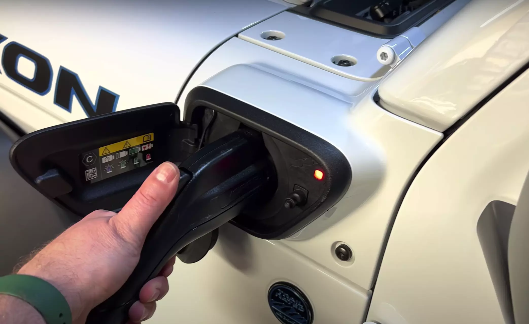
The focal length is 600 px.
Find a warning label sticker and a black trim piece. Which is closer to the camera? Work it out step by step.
Warning label sticker: pixel (126, 144), depth ≈ 74.9 cm
Black trim piece: pixel (288, 137), depth ≈ 66.1 cm
Depths: 66.1 < 74.9
Closer to the camera: black trim piece
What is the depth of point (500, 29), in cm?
60.5
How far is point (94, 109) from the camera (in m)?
0.92
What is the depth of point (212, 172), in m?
0.69
